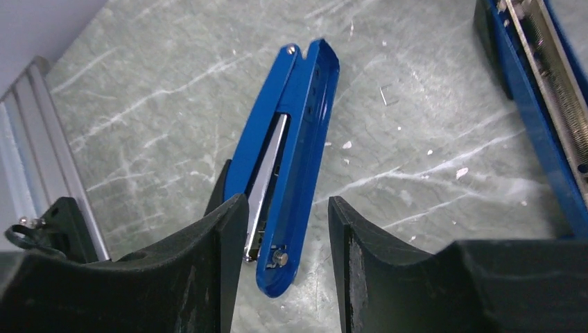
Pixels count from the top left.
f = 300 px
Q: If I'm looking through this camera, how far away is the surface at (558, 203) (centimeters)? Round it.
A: 15 cm
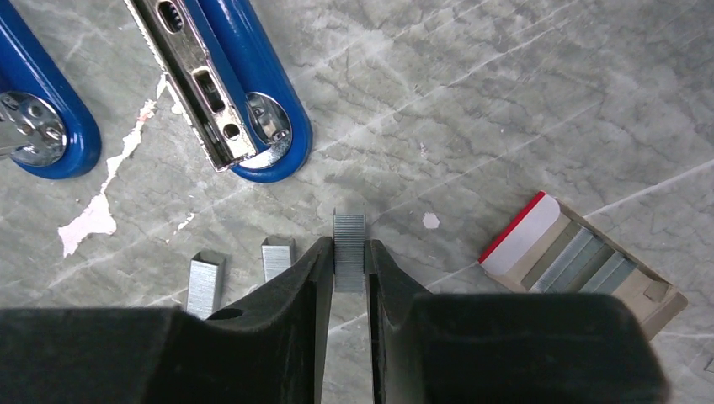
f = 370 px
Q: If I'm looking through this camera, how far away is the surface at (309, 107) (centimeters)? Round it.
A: 14 cm
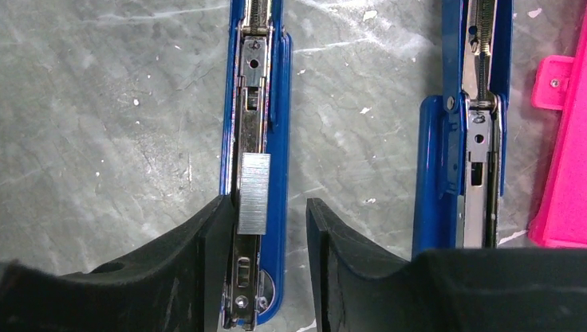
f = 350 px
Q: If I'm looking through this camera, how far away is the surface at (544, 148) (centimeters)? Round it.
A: 18 cm
